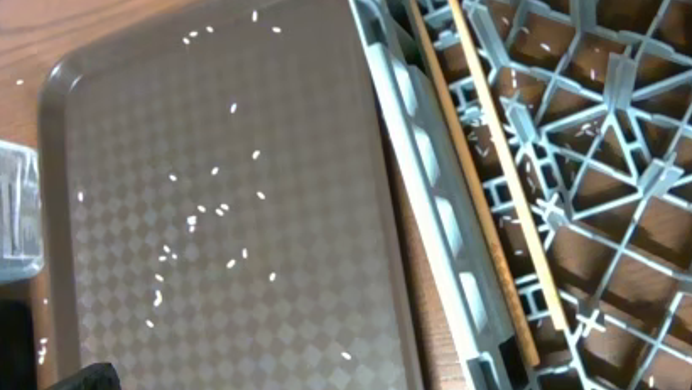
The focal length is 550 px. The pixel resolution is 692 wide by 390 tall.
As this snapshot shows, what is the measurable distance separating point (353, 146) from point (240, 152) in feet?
0.302

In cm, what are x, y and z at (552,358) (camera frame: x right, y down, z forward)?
(12.0, 9.5, 30.3)

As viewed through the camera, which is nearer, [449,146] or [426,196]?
[426,196]

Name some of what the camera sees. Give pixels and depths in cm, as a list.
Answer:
- thin wooden stick (515, 167): 31.4 cm

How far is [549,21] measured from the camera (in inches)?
13.03

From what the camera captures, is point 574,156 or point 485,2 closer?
point 574,156

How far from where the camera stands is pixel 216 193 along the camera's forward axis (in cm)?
42.5

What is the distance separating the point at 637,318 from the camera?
0.293 m

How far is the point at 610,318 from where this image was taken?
0.286 metres

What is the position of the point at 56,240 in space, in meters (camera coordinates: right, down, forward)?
(-0.239, 0.038, 0.484)

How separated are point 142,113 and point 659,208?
0.388 m

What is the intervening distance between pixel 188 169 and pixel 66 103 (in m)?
0.146

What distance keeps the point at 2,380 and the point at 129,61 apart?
0.273 meters

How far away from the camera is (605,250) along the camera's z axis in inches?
11.95

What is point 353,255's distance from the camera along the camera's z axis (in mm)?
371

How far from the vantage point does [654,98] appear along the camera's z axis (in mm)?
297

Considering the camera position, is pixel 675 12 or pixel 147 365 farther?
pixel 147 365

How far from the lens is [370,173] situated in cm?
37.3
